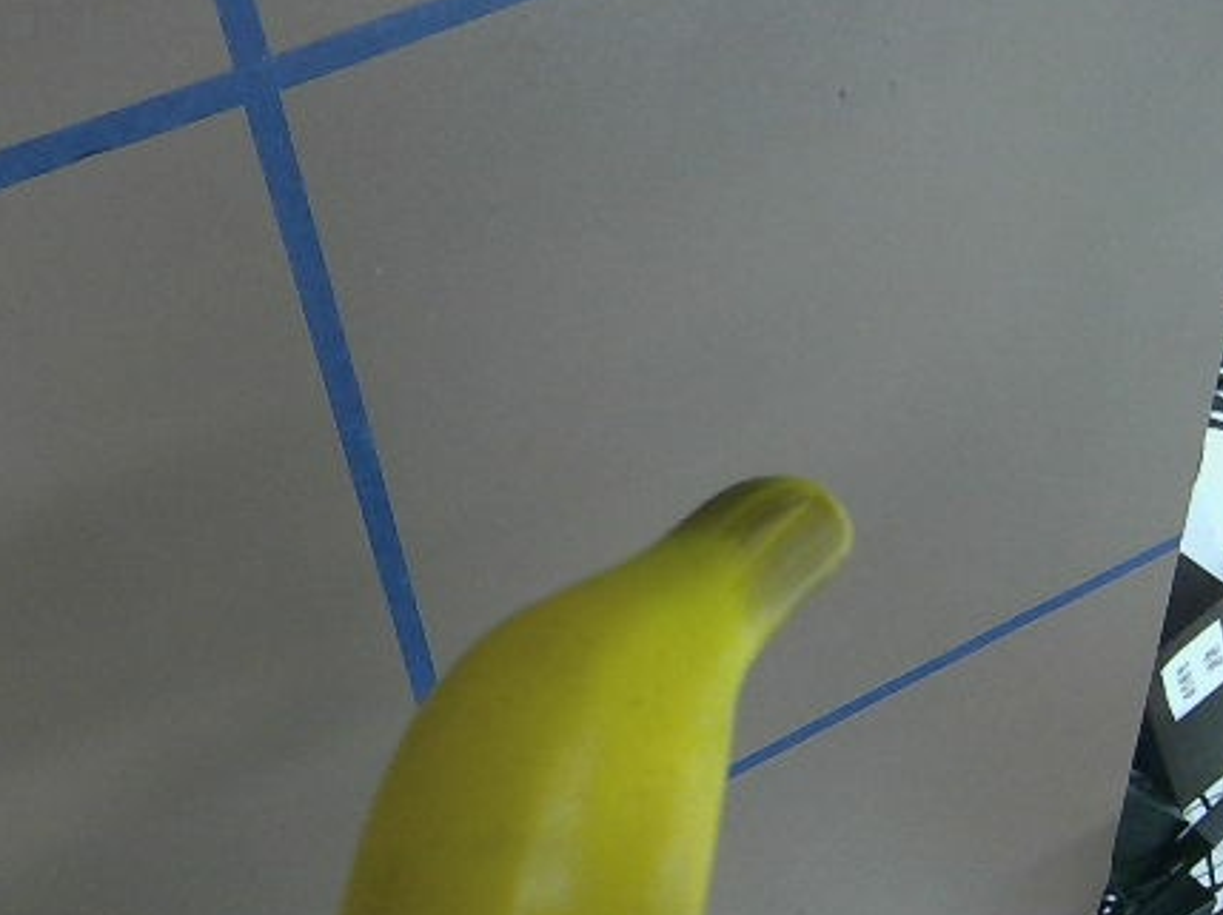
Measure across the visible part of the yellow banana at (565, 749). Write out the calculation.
Real size ≈ 3.5 cm
Edge pixels: (428, 704), (720, 801)
Apparent size = sqrt((720 - 428)^2 + (801 - 704)^2) = 308 px
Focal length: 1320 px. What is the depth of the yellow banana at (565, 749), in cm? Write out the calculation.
Distance from the camera = focal length * real size / apparent size = 1320 * 3.5 / 308 = 15.0 cm
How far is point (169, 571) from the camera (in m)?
0.41
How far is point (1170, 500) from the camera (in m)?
0.65
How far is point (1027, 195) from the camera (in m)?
0.49
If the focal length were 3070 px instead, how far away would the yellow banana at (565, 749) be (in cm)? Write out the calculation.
Distance from the camera = focal length * real size / apparent size = 3070 * 3.5 / 308 = 34.9 cm
